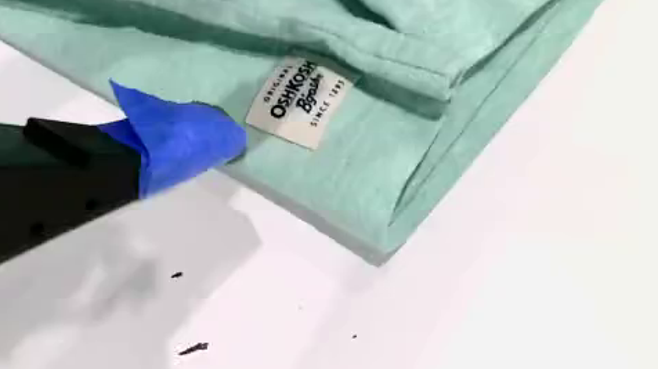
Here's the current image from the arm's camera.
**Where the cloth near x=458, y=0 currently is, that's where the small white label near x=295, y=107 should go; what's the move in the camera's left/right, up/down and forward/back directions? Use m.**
0.040 metres right, 0.028 metres up, 0.002 metres back

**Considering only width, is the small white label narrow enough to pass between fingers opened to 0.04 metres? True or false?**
true

